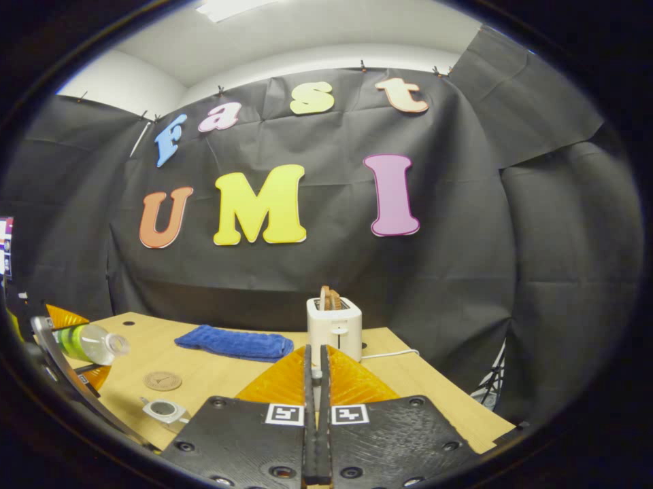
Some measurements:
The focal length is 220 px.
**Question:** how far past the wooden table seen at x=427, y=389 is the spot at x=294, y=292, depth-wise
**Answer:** 38.8 centimetres

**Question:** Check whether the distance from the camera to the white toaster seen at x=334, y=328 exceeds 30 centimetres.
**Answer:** yep

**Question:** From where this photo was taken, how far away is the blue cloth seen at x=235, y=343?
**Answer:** 55.0 centimetres

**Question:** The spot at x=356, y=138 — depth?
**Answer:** 73.8 centimetres

